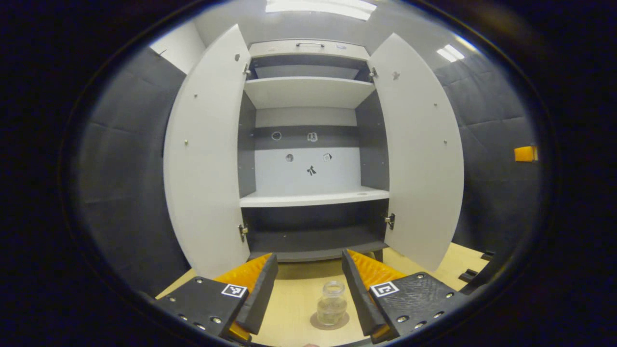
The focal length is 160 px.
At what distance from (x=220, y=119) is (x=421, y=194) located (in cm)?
52.2

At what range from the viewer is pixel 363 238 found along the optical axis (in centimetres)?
51.1

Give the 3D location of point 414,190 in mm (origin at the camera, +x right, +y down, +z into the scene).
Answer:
(274, 41, 330)

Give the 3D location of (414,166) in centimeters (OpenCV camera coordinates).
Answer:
(27.1, -2.8, 32.9)

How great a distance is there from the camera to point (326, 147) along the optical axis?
0.704 metres

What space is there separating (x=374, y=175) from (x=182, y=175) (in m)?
0.611

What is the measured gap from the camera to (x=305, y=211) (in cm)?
67.4

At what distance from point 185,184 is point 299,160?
541 mm

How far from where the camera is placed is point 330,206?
685 mm

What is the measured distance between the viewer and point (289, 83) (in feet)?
1.494

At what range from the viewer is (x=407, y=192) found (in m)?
0.362

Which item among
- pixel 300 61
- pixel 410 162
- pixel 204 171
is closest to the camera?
pixel 204 171

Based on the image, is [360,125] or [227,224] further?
[360,125]

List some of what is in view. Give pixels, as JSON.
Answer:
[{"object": "small clear glass bottle", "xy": [331, 303]}, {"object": "round brown coaster", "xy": [315, 322]}]

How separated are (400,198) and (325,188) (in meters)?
0.374

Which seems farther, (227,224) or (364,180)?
(364,180)

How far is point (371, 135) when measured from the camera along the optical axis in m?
0.574

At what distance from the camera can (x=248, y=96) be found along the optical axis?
513mm
